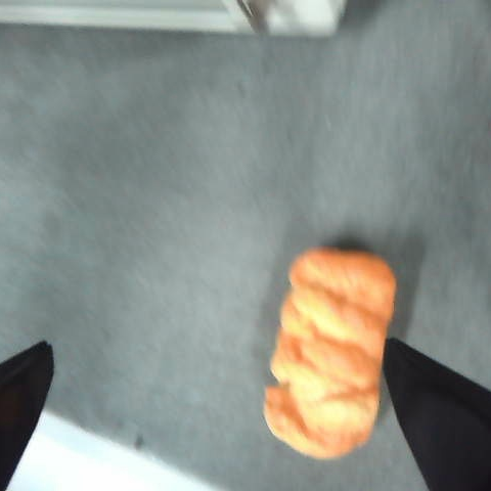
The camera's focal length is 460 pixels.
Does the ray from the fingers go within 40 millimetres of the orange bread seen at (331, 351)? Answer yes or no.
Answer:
no
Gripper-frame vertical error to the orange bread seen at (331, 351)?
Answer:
down: 2.4 inches
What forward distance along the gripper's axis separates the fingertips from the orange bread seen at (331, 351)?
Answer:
3.6 inches
